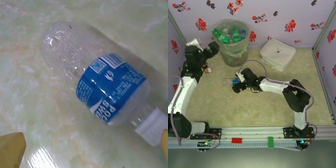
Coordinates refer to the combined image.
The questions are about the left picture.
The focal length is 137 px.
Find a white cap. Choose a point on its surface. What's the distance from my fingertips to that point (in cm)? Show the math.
Where the fingertips would meet: pixel (92, 137), depth ≈ 9.3 cm
White cap: pixel (154, 127), depth ≈ 11.5 cm
Forward = object depth - fingertip depth = 11.5 - 9.3 = 2.2 cm
Right of the fingertips ≈ 5.2 cm
Down from the fingertips ≈ 0.0 cm
Straight-line distance = √(forward² + right² + down²) = √(2.2² + 5.2² + 0.0²) = 5.6 cm
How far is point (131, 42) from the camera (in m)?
0.20
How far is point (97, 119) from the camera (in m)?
0.17
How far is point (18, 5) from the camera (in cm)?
27.0
